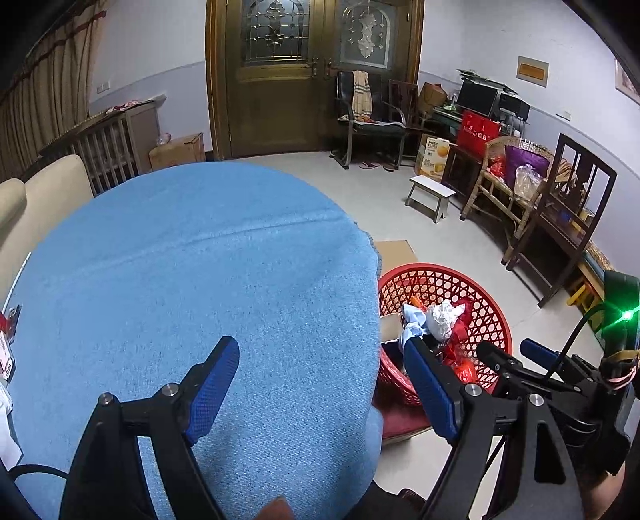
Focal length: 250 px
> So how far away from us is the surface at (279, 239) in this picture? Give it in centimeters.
Depth: 34.0 centimeters.
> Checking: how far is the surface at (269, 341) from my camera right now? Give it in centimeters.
That's 22.7 centimeters.
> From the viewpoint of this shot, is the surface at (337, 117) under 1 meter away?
No.
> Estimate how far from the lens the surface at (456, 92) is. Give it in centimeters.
The camera is 196.7 centimeters from the surface at (456, 92).
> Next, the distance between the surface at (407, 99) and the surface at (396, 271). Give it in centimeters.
Somewhere around 275.3 centimeters.
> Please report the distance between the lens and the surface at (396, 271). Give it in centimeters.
I'd say 37.2 centimeters.
